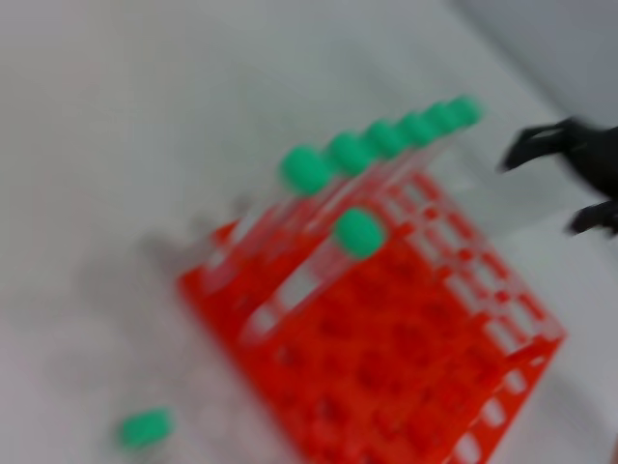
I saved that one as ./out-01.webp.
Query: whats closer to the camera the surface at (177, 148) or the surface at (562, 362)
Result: It looks like the surface at (177, 148) is nearer.
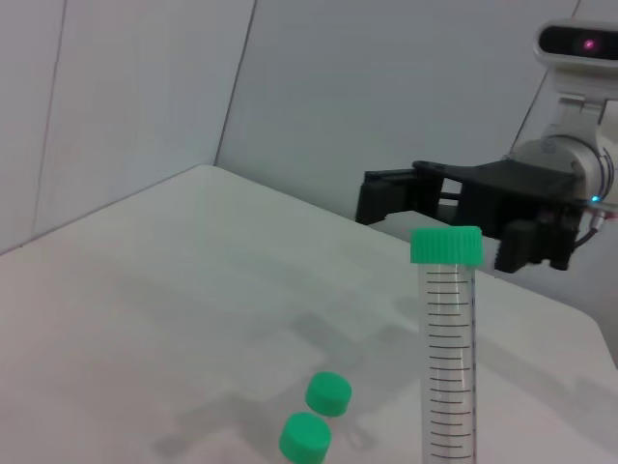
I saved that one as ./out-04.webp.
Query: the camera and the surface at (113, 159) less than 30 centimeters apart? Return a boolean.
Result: False
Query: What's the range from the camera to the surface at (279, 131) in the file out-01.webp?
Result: The camera is 45.1 centimeters from the surface at (279, 131) in the file out-01.webp.
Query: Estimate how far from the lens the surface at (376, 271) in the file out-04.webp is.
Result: It's about 70.7 centimeters away.
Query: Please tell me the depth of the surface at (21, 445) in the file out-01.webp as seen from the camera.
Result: Roughly 23.3 centimeters.
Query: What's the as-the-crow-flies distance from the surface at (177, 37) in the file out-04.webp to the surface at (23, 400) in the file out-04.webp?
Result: 40.9 centimeters or so.
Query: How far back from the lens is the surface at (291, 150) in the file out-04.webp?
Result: Roughly 84.4 centimeters.
